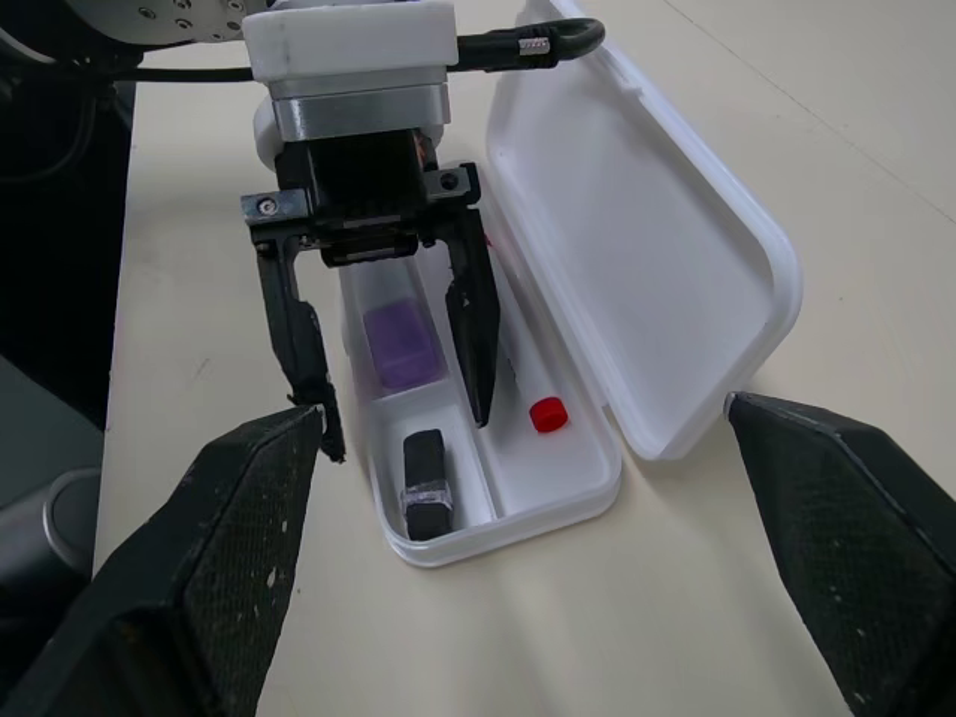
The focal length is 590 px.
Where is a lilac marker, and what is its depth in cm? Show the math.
Pixel: (402, 342)
Edges: (372, 354), (435, 335)
Span in pixels = √((435 - 372)² + (354 - 335)²) = 66 px
Physical span ≈ 2.7 cm
Depth = focal length × physical span / span in pixels = 590 × 2.7 / 66 = 24.1 cm
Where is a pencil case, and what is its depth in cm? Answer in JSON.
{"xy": [702, 284], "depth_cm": 17.7}
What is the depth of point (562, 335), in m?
0.252
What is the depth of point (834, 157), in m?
0.314
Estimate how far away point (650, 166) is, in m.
0.192
